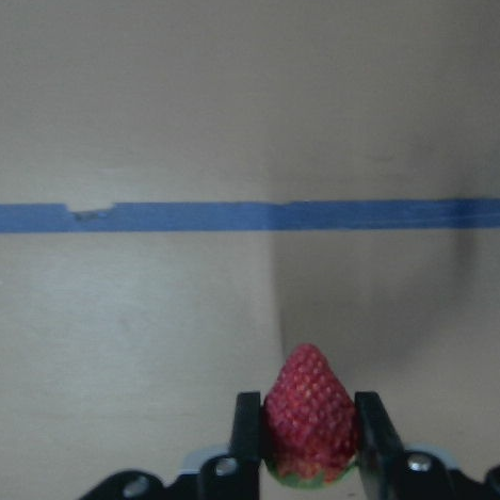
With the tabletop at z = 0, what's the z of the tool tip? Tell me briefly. I'd estimate 2.1 cm.
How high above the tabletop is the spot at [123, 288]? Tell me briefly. It's 0.0 cm up.
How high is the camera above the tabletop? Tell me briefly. It's 16.5 cm up.
